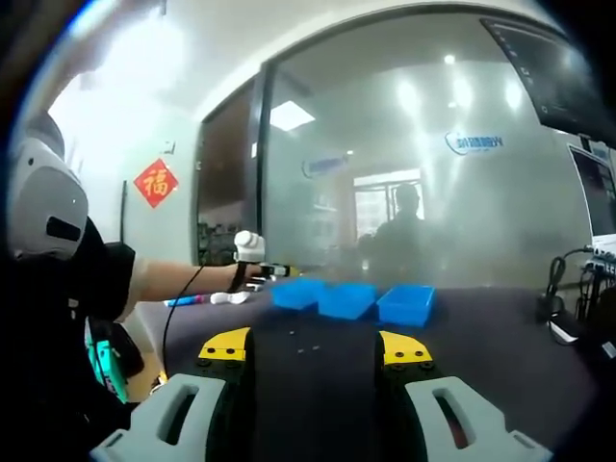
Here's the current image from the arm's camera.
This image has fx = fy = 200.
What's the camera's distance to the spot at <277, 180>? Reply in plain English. The distance between the camera and the spot at <277, 180> comes out to 101.7cm.
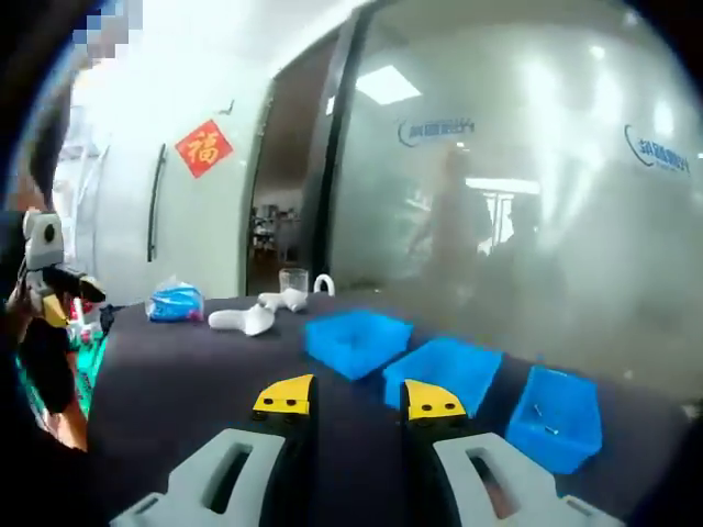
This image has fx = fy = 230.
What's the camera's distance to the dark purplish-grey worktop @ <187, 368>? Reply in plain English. The distance between the camera and the dark purplish-grey worktop @ <187, 368> comes out to 23.6cm.
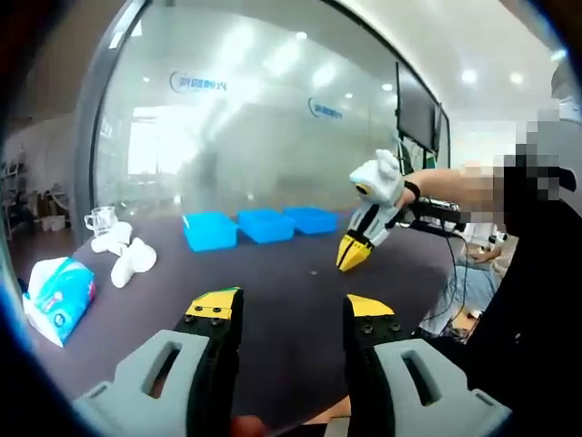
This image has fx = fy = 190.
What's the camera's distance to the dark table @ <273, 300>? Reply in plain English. The distance between the camera and the dark table @ <273, 300> comes out to 27.3cm.
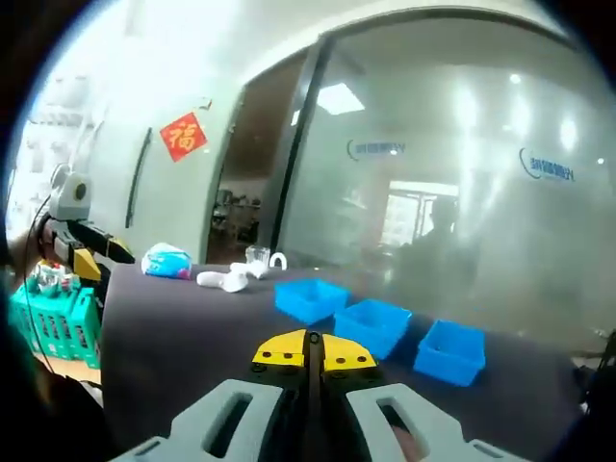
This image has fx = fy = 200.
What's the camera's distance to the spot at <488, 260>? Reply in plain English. The distance between the camera and the spot at <488, 260> comes out to 42.1cm.
